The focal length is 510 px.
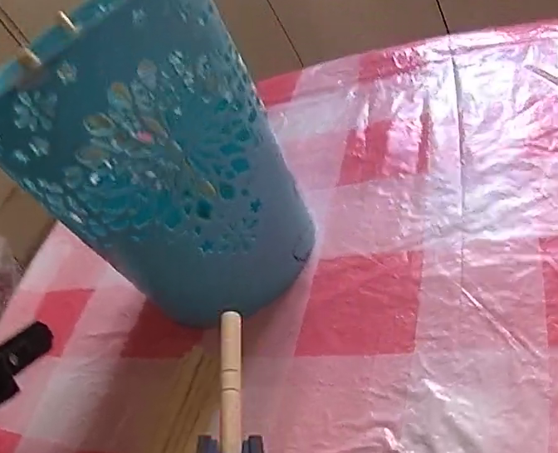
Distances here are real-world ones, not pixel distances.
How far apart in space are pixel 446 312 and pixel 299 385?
0.070 m

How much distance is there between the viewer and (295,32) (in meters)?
1.187

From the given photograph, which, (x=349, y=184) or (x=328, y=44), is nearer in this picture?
(x=349, y=184)

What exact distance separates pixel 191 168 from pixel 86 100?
5.2 centimetres

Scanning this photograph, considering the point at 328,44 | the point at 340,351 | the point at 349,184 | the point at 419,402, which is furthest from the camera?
the point at 328,44

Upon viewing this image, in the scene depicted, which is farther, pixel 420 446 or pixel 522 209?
pixel 522 209

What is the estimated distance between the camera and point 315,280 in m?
0.252

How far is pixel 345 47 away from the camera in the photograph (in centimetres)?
118.1

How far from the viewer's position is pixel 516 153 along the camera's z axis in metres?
0.255

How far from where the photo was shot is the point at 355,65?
403 millimetres

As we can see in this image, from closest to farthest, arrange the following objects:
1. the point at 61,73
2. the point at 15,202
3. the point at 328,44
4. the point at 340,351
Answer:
1. the point at 61,73
2. the point at 340,351
3. the point at 328,44
4. the point at 15,202

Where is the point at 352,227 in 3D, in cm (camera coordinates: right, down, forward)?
(3.9, 0.0, 26.9)

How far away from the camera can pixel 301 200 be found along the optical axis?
0.266 meters

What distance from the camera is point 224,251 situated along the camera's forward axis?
9.02 inches

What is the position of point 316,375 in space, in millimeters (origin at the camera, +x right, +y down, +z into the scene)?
(17, 63, 211)

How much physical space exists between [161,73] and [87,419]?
0.185m

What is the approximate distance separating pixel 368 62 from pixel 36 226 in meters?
1.258

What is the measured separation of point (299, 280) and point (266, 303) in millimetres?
20

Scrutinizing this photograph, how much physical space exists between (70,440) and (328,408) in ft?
0.477

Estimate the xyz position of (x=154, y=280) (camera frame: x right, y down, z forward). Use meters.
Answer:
(-0.059, 0.025, 0.237)

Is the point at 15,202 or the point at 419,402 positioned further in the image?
the point at 15,202

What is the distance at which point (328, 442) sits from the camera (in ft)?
0.605

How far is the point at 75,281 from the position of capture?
13.83 inches
